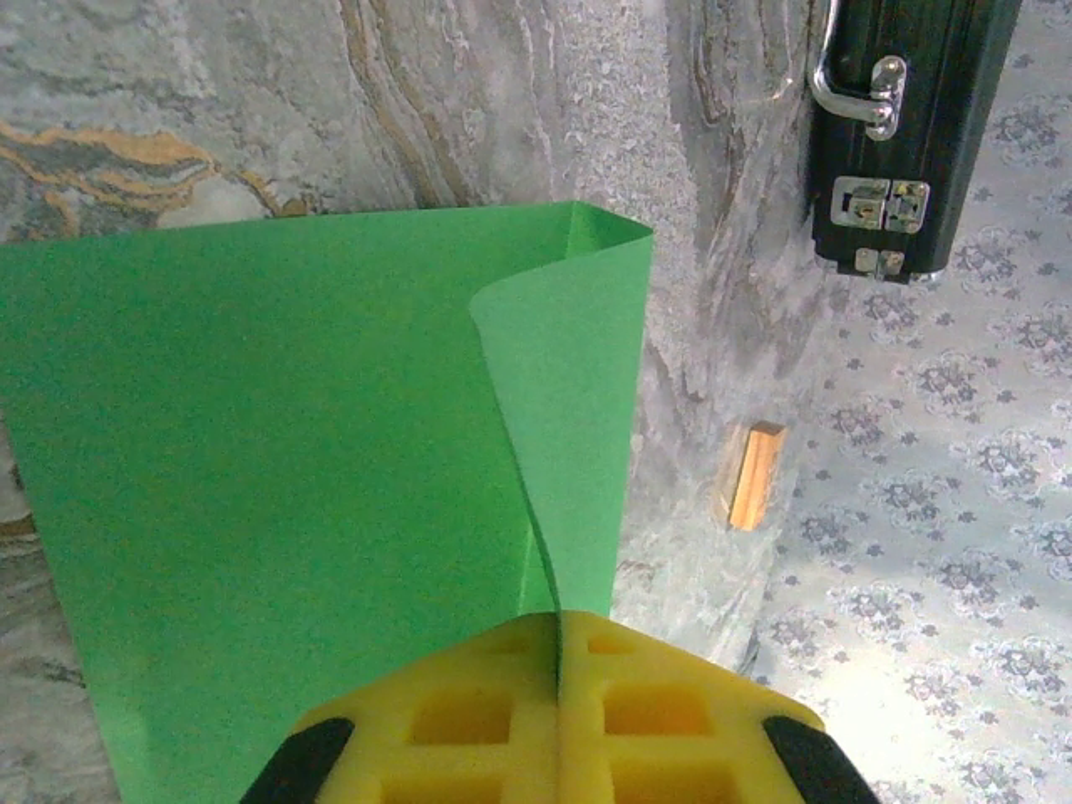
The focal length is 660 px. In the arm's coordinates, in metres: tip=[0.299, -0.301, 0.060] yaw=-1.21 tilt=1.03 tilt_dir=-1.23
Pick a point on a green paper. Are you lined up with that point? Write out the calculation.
Green paper: at (295, 464)
Where the gripper would land, going straight down: (345, 551)
Offset right in the image ≈ -0.005 m
Offset up in the image ≈ 0.020 m
Image right, in the arm's axes = (cos(yaw), sin(yaw)) = (cos(-1.21), sin(-1.21)) = (0.353, -0.936)
Image up, in the arm's axes = (-sin(yaw), cos(yaw)) = (0.936, 0.353)
Move = offset right × image right + offset up × image up = -0.005 × (0.353, -0.936) + 0.020 × (0.936, 0.353) = (0.017, 0.012) m
Target = tip + move = (0.299, -0.301) + (0.017, 0.012) = (0.316, -0.289) m
Length of the move = √(0.017² + 0.012²) = 0.021 m
Lined up (within 0.02 m)? 0.021 ≥ 0.02, so no
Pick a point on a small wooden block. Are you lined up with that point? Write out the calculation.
Small wooden block: at (764, 436)
Where the gripper would land, going straight down: (345, 551)
Offset right in the image ≈ 0.285 m
Offset up in the image ≈ -0.112 m, ignoring height (the point only appears above the landing spot because of the viewpoint)
Image right, in the arm's axes = (cos(yaw), sin(yaw)) = (cos(-1.21), sin(-1.21)) = (0.353, -0.936)
Image up, in the arm's axes = (-sin(yaw), cos(yaw)) = (0.936, 0.353)
Move = offset right × image right + offset up × image up = 0.285 × (0.353, -0.936) + (-0.112) × (0.936, 0.353) = (-0.004, -0.306) m
Target = tip + move = (0.299, -0.301) + (-0.004, -0.306) = (0.295, -0.607) m
Length of the move = √((-0.004)² + (-0.306)²) = 0.306 m
Lined up (within 0.02 m)? 0.306 ≥ 0.02, so no
